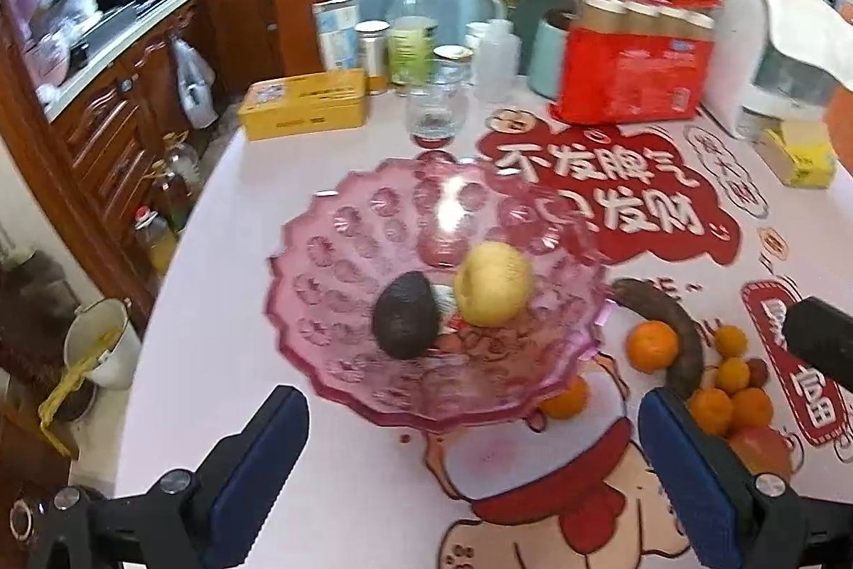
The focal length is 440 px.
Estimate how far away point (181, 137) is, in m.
1.34
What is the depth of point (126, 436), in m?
0.29
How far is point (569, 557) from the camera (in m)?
0.26
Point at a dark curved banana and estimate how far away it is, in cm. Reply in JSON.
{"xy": [669, 315], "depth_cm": 37.0}
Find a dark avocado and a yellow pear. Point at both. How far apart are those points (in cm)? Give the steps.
Dark avocado: at (405, 316), depth: about 32.5 cm
Yellow pear: at (494, 284), depth: about 33.2 cm
Gap across the image: about 7.1 cm
Depth gap = 33.2 - 32.5 = 0.7 cm
Distance = sqrt(gap across the image^2 + depth gap^2) = sqrt(7.1^2 + 0.7^2) = 7.1 cm
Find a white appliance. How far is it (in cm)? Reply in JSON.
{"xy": [766, 61], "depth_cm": 51.1}
